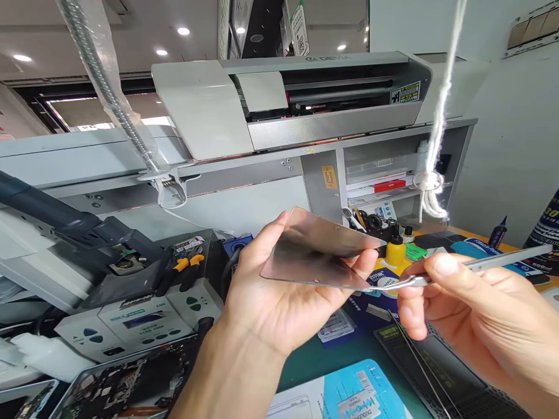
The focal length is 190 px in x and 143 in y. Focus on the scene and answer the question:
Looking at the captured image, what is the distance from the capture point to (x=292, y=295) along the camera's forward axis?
6.07 inches

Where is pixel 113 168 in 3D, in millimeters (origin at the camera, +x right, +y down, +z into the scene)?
(-232, -76, 279)

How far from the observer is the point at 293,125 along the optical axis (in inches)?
10.92

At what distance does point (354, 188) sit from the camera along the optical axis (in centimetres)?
37.9

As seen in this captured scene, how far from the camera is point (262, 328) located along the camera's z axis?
123mm

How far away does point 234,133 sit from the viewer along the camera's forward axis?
0.853 feet

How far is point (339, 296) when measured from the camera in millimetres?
150

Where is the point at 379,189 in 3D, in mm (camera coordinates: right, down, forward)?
(209, -56, 375)

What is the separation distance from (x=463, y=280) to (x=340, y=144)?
0.945 feet

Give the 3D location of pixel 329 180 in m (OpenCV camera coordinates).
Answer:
(0.104, -0.080, 0.376)

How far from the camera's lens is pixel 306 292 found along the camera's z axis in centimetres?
15.8

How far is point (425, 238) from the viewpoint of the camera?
45.0cm

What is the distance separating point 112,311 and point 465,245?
0.652m

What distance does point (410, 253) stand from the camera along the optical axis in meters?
0.414
